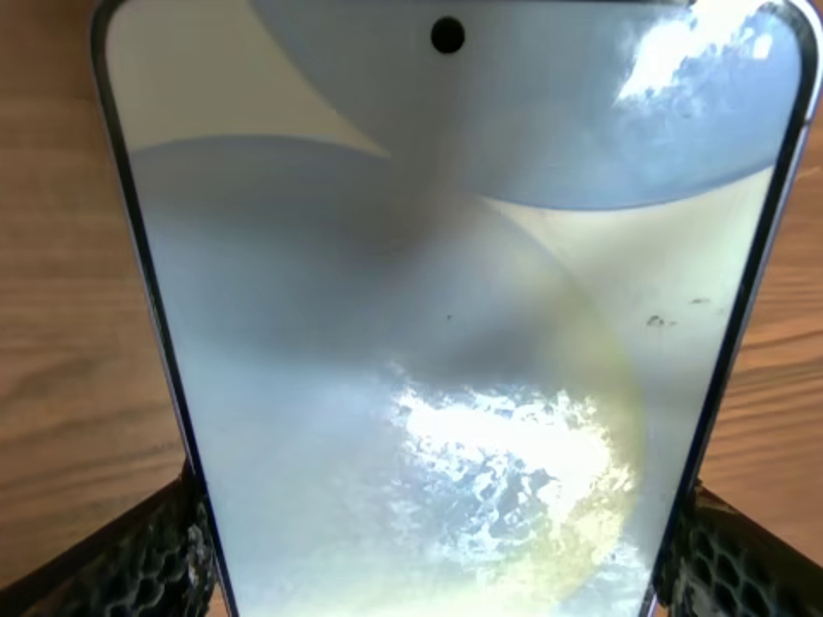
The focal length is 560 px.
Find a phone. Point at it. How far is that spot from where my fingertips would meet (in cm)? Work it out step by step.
Where the fingertips would meet: pixel (441, 506), depth ≈ 9.5 cm
Phone: pixel (455, 189), depth ≈ 6.5 cm
Ahead = object depth − fingertip depth = 6.5 − 9.5 = -3.0 cm
Right of the fingertips ≈ 0.2 cm
Down from the fingertips ≈ -4.8 cm
Straight-line distance = √(ahead² + right² + down²) = √((-3.0)² + 0.2² + (-4.8)²) = 5.7 cm
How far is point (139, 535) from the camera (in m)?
0.071
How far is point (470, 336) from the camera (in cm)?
7.3
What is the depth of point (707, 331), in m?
0.070
